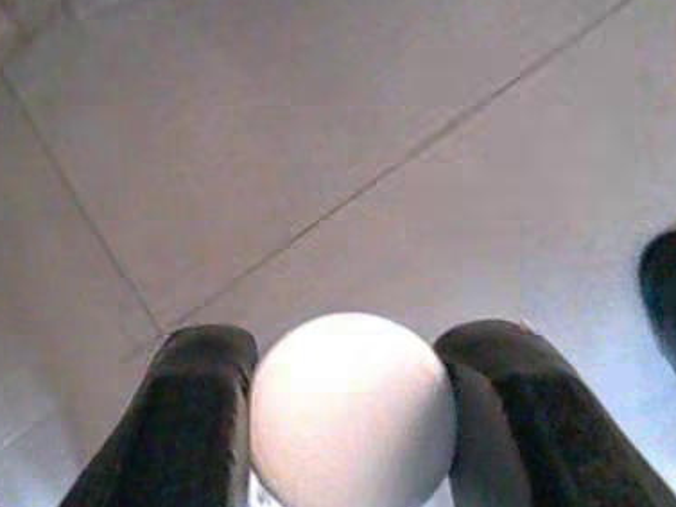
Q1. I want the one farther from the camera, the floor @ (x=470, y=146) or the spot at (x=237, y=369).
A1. the floor @ (x=470, y=146)

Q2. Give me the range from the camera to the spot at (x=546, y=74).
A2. 62 cm

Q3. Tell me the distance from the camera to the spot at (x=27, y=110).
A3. 77 cm

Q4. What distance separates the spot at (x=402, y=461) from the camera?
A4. 8 cm

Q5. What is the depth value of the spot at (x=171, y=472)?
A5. 6 cm

